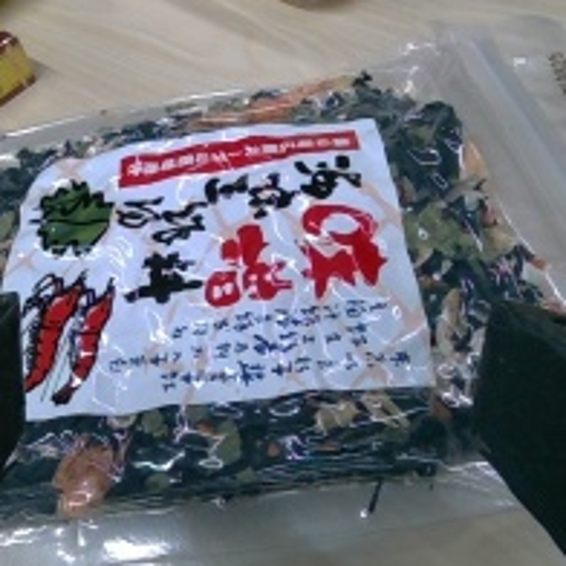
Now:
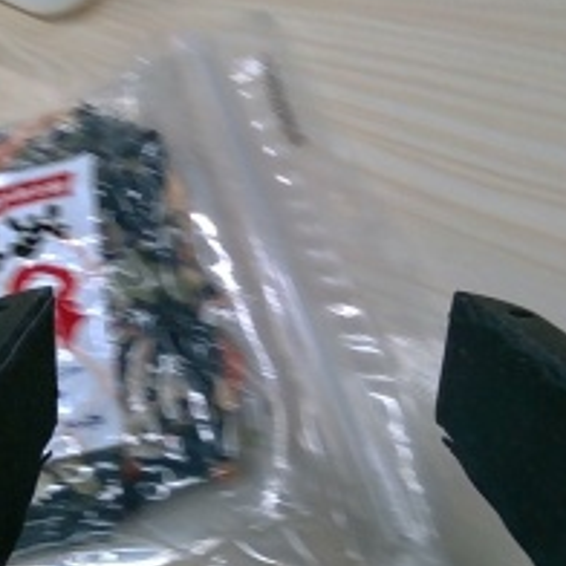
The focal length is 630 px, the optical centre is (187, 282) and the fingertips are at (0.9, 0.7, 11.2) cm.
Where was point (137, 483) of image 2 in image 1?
[451, 424]
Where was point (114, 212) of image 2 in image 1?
[405, 170]
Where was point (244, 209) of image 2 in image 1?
[546, 184]
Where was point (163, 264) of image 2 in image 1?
[465, 223]
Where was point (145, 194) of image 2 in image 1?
[441, 159]
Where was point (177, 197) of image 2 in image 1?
[478, 165]
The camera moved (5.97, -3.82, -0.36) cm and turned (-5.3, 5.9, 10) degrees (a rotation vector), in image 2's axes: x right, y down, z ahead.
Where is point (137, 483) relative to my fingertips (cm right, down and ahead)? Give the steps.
In image 1: (451, 424)
Lens distortion: small
With the camera's turn undone = (451, 424) rotated by (5.3, -5.9, -10) degrees = (389, 320)
Shift in x = 389 − 137 = 252 px
Pixels from centre = 389 − 187 = 202 px
Depth = (focal length × move right − pixels from centre × move ahead) ÷ shift = (630 × 5.97 − 202 × (-0.36)) ÷ 252 = (3761.1 − (-72.72)) ÷ 252 = 3833.82 ÷ 252 = 15.2 cm
Right of the camera = (x − centre x) × depth ÷ focal length = (137 − 187) × 15.2 ÷ 630 = -1.2 cm
Down from the camera = (y − centre y) × depth ÷ focal length = (483 − 282) × 15.2 ÷ 630 = 4.8 cm
From the fingertips = (right, down, depth) − fingertips = (-1.2, 4.8, 15.2) − (0.9, 0.7, 11.2) = (-2.1, 4.1, 4.0) cm
Between the fingers? no
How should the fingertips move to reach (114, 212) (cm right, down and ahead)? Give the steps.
In image 1: (405, 170)
Lens distortion: small
With the camera's turn undone = (405, 170) rotated by (5.3, -5.9, -10) degrees = (312, 82)
Shift in x = 312 − 114 = 198 px
Pixels from centre = 312 − 187 = 125 px
Depth = (focal length × move right − pixels from centre × move ahead) ÷ shift = (630 × 5.97 − 125 × (-0.36)) ÷ 198 = (3761.1 − (-45)) ÷ 198 = 3806.1 ÷ 198 = 19.2 cm
Right of the camera = (x − centre x) × depth ÷ focal length = (114 − 187) × 19.2 ÷ 630 = -2.2 cm
Down from the camera = (y − centre y) × depth ÷ focal length = (212 − 282) × 19.2 ÷ 630 = -2.1 cm
From the fingertips = (right, down, depth) − fingertips = (-2.2, -2.1, 19.2) − (0.9, 0.7, 11.2) = (-3.1, -2.8, 8.0) cm
Between the fingers? no
